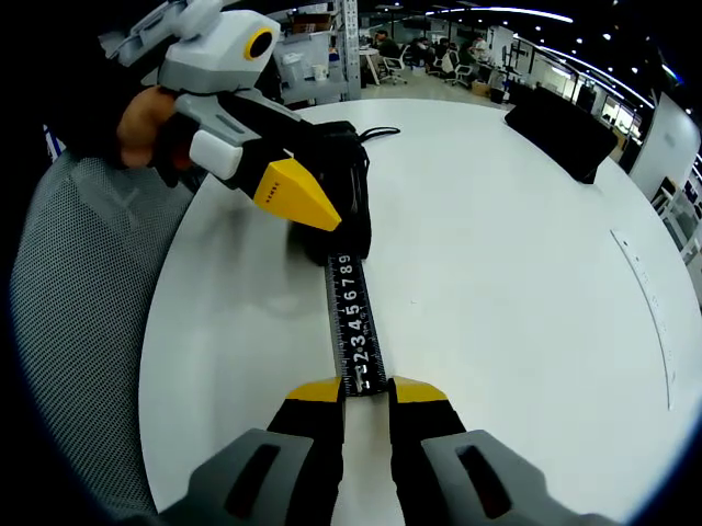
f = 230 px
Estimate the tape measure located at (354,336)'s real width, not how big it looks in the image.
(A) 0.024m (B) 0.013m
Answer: A
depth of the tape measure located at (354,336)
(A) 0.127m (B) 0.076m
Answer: A
